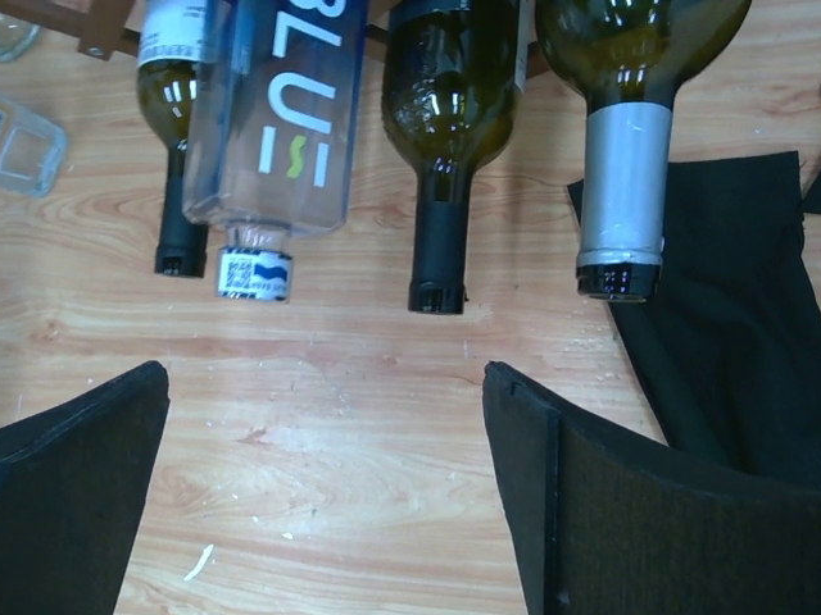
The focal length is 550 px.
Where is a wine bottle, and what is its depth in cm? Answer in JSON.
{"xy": [629, 48], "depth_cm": 19.3}
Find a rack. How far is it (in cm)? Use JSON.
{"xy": [81, 24], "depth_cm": 33.1}
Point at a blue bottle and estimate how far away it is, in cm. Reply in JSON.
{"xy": [281, 63], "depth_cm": 22.2}
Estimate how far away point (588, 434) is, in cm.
9.2
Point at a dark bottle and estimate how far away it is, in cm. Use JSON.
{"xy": [172, 35], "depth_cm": 29.9}
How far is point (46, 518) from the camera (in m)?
0.09
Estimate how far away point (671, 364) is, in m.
0.32
